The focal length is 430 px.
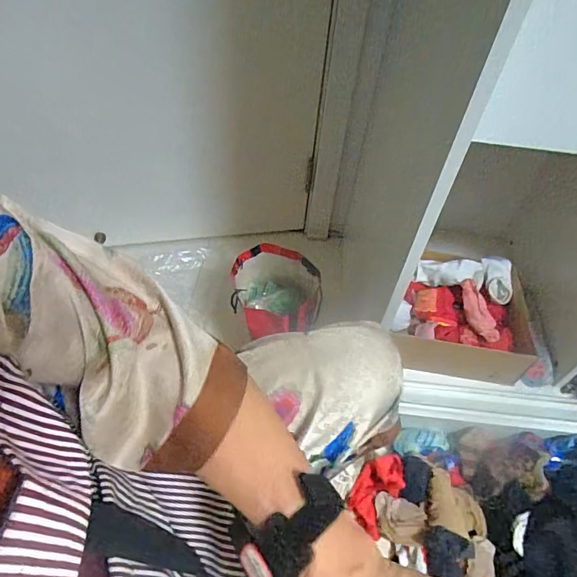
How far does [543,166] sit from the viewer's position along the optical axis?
1.00 metres

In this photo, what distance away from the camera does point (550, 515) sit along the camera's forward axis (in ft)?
2.51

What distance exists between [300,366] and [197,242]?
2.710 feet

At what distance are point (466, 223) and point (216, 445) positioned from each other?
3.718 feet

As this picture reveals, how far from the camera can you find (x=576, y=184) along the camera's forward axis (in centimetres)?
99.3

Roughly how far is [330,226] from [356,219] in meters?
0.09

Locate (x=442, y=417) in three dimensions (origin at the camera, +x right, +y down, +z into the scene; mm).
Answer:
(310, 258, 864)

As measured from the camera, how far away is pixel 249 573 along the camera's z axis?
0.31m

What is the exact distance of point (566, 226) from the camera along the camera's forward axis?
1.08 m

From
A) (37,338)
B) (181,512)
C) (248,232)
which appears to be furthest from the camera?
(248,232)

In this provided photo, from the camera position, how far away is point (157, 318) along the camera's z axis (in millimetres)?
300

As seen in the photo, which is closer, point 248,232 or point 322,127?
point 322,127

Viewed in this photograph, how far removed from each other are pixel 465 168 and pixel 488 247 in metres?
0.24

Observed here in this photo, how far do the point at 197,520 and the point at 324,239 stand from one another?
1.03m

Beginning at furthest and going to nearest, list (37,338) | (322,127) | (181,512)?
(322,127)
(181,512)
(37,338)

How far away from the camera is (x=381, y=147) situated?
3.306ft

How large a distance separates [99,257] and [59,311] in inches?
2.55

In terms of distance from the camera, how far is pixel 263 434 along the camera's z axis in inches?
12.05

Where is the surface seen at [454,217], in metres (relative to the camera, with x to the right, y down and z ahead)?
(0.481, -0.206, 1.236)

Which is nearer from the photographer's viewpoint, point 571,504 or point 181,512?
point 181,512

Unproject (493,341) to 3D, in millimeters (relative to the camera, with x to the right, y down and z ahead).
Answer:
(437, 112, 912)

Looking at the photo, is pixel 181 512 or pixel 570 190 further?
pixel 570 190

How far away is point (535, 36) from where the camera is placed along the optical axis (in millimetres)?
370
